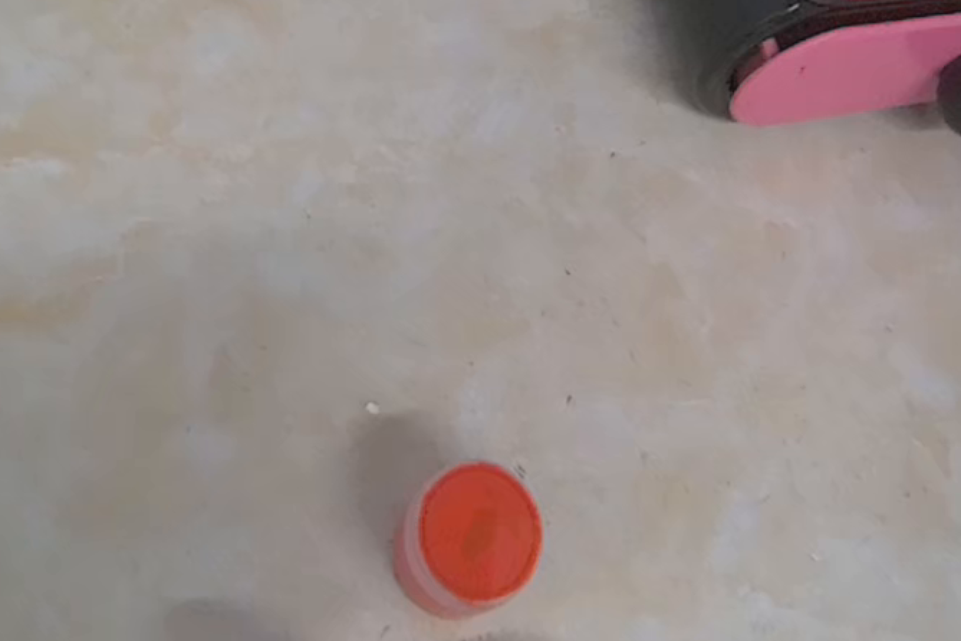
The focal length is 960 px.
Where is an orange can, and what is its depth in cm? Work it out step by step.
Position in the image: (473, 526)
Edge pixels: (411, 598), (523, 487)
Size in the image = sqrt((523 - 411)**2 + (598 - 487)**2) = 158 px
True size ~ 3.7 cm
Distance = focal length * true size / size in the image = 960 * 3.7 / 158 = 22.5 cm
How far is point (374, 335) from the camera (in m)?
0.275
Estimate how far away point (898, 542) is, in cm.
28.1
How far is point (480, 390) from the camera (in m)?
0.274
